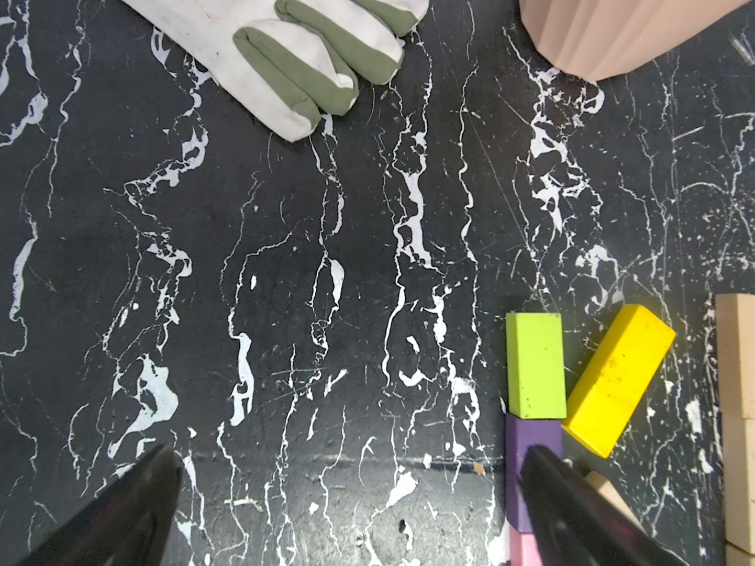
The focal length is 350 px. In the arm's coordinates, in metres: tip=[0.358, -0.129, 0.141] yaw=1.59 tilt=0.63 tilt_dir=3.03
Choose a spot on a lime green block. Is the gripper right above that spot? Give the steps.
Lime green block: at (535, 356)
Going straight down, the gripper lands at: (337, 387)
Gap right in the picture: about 0.123 m
Gap up in the picture: about 0.019 m
Picture right, in the arm's axes = (cos(yaw), sin(yaw)) = (cos(1.59), sin(1.59)) = (-0.019, 1.000)
Picture up, in the arm's axes = (-sin(yaw), cos(yaw)) = (-1.000, -0.019)
Move = gap right * picture right + gap up * picture up = 0.123 * (-0.019, 1.000) + 0.019 * (-1.000, -0.019) = (-0.021, 0.123) m
Target = tip + move = (0.358, -0.129) + (-0.021, 0.123) = (0.337, -0.006) m
Distance to move = sqrt((-0.021)^2 + 0.123^2) = 0.125 m
Lined up (within 0.02 m)? 0.125 >= 0.02, so no
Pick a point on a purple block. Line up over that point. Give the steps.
Purple block: at (528, 432)
Going straight down, the gripper lands at: (337, 387)
Gap right in the picture: about 0.117 m
Gap up in the picture: about -0.024 m
Picture right, in the arm's axes = (cos(yaw), sin(yaw)) = (cos(1.59), sin(1.59)) = (-0.019, 1.000)
Picture up, in the arm's axes = (-sin(yaw), cos(yaw)) = (-1.000, -0.019)
Move = gap right * picture right + gap up * picture up = 0.117 * (-0.019, 1.000) + (-0.024) * (-1.000, -0.019) = (0.022, 0.117) m
Target = tip + move = (0.358, -0.129) + (0.022, 0.117) = (0.380, -0.012) m
Distance to move = sqrt(0.022^2 + 0.117^2) = 0.119 m
Lined up already (within 0.02 m)? 0.119 >= 0.02, so no
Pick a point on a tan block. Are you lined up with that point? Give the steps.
Tan block: at (751, 439)
Going straight down, the gripper lands at: (337, 387)
Gap right in the picture: about 0.263 m
Gap up in the picture: about -0.031 m
Picture right, in the arm's axes = (cos(yaw), sin(yaw)) = (cos(1.59), sin(1.59)) = (-0.019, 1.000)
Picture up, in the arm's axes = (-sin(yaw), cos(yaw)) = (-1.000, -0.019)
Move = gap right * picture right + gap up * picture up = 0.263 * (-0.019, 1.000) + (-0.031) * (-1.000, -0.019) = (0.026, 0.264) m
Target = tip + move = (0.358, -0.129) + (0.026, 0.264) = (0.384, 0.135) m
Distance to move = sqrt(0.026^2 + 0.264^2) = 0.265 m
Lined up (within 0.02 m)? 0.265 >= 0.02, so no
